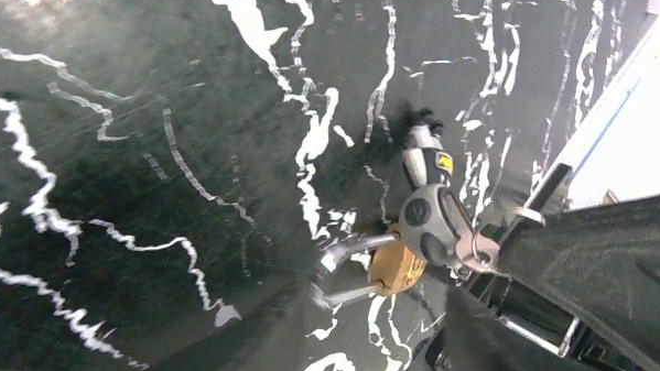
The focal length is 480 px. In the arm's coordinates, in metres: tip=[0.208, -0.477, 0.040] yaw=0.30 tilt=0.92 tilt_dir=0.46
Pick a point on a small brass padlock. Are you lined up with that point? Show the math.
Small brass padlock: at (398, 268)
Spot straight below the gripper: (313, 257)
Offset right in the picture ≈ 0.032 m
Offset up in the picture ≈ -0.024 m
Picture right, in the arm's axes = (cos(yaw), sin(yaw)) = (cos(0.30), sin(0.30)) = (0.955, 0.296)
Picture up, in the arm's axes = (-sin(yaw), cos(yaw)) = (-0.296, 0.955)
Move = offset right × picture right + offset up × picture up = 0.032 × (0.955, 0.296) + (-0.024) × (-0.296, 0.955) = (0.038, -0.013) m
Target = tip + move = (0.208, -0.477) + (0.038, -0.013) = (0.246, -0.490) m
Distance to move = √(0.038² + (-0.013)²) = 0.040 m
Lined up (within 0.02 m)? 0.040 ≥ 0.02, so no
